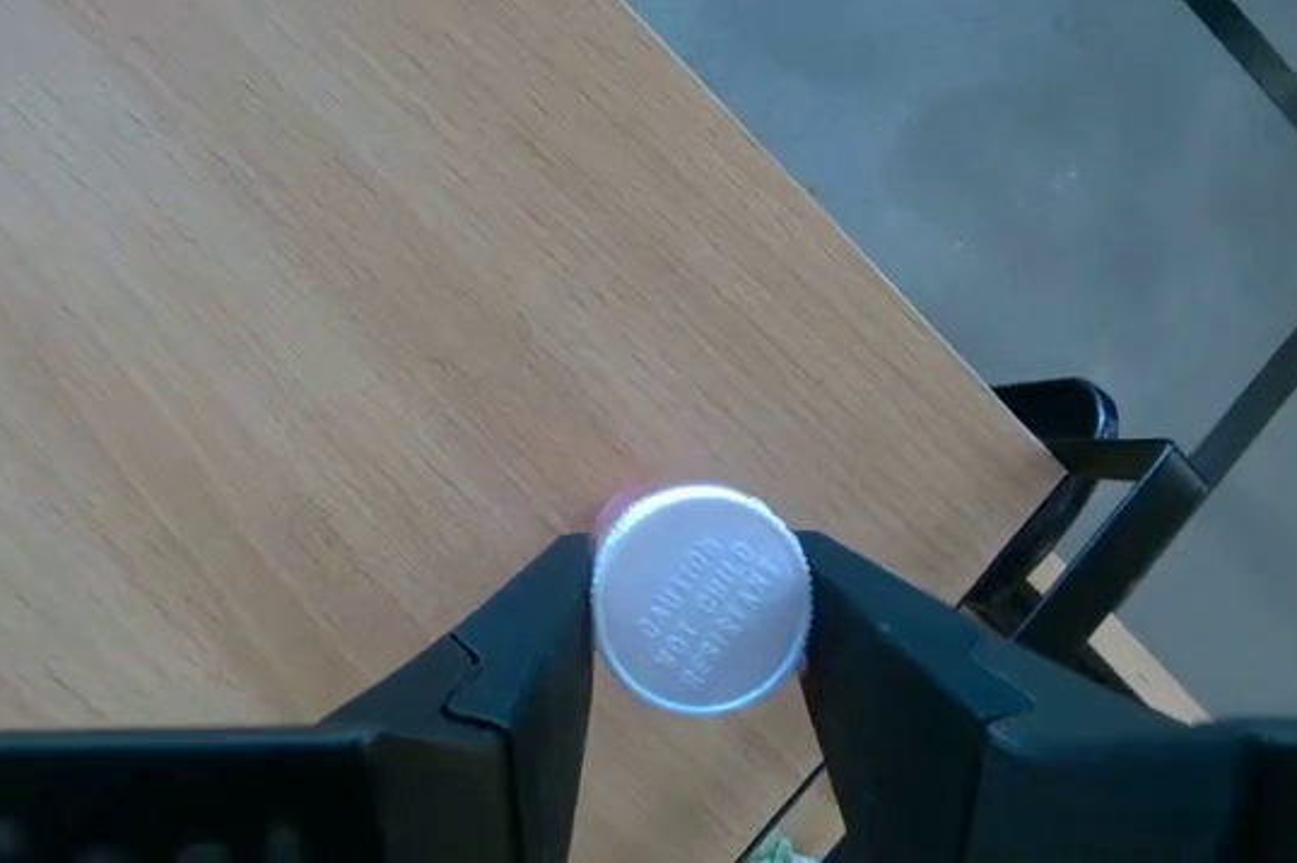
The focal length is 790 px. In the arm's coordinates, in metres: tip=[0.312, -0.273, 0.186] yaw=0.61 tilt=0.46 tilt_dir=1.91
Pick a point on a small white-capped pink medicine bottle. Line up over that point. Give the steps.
Small white-capped pink medicine bottle: pixel (702, 601)
Going straight down, the gripper lands at: (703, 563)
Offset right in the image ≈ -0.005 m
Offset up in the image ≈ -0.003 m
Image right, in the arm's axes = (cos(yaw), sin(yaw)) = (cos(0.61), sin(0.61)) = (0.820, 0.573)
Image up, in the arm's axes = (-sin(yaw), cos(yaw)) = (-0.573, 0.820)
Move = offset right × image right + offset up × image up = -0.005 × (0.820, 0.573) + (-0.003) × (-0.573, 0.820) = (-0.002, -0.005) m
New position = tip + move = (0.312, -0.273) + (-0.002, -0.005) = (0.310, -0.278) m
Length of the move = √((-0.002)² + (-0.005)²) = 0.005 m
Lined up already (within 0.02 m)? 0.005 < 0.02, so yes
